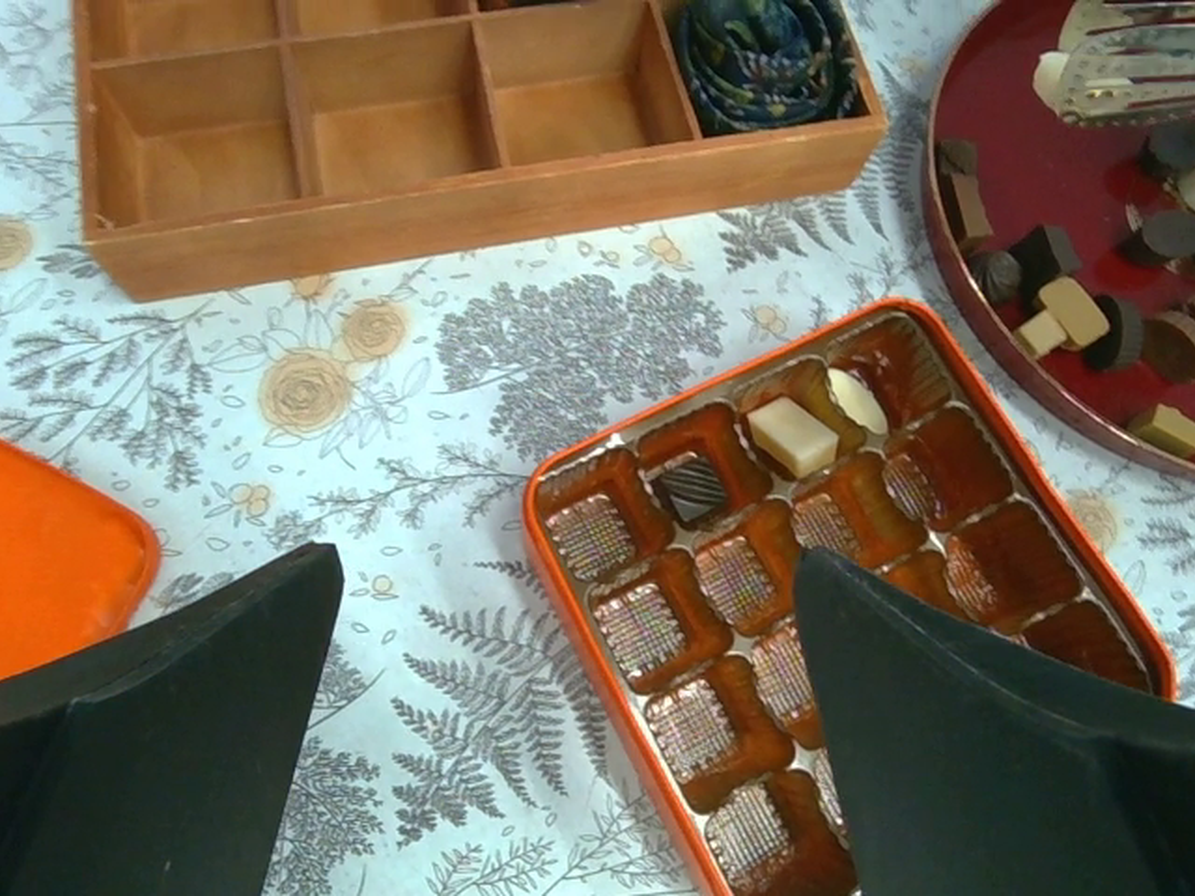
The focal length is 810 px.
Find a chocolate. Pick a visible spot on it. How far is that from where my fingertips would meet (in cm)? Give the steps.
Where the fingertips would meet: at (566, 558), depth ≈ 14.9 cm
Chocolate: at (1111, 353), depth ≈ 36.1 cm
Ahead = object depth - fingertip depth = 36.1 - 14.9 = 21.2 cm
Right of the fingertips ≈ 24.4 cm
Down from the fingertips ≈ -6.6 cm
Straight-line distance = sqrt(ahead^2 + right^2 + down^2) = sqrt(21.2^2 + 24.4^2 + (-6.6)^2) = 33.0 cm
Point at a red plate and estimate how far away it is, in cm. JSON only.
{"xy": [1061, 178], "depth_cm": 40.9}
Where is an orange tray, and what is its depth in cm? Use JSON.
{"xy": [934, 503], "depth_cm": 33.4}
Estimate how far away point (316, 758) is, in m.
0.307
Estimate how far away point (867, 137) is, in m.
0.361
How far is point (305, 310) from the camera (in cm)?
36.3
